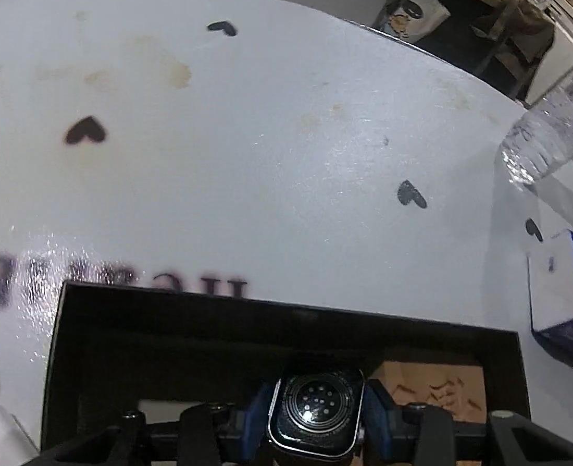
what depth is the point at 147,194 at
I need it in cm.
Looks like 21.4 centimeters.
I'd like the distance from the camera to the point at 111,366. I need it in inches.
Looks like 6.3 inches.
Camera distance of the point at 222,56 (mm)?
The point at 222,56 sits about 300 millimeters away.
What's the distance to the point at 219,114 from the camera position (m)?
Its depth is about 0.263 meters.
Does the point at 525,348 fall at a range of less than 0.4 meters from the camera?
Yes.
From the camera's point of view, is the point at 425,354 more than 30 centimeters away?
No.
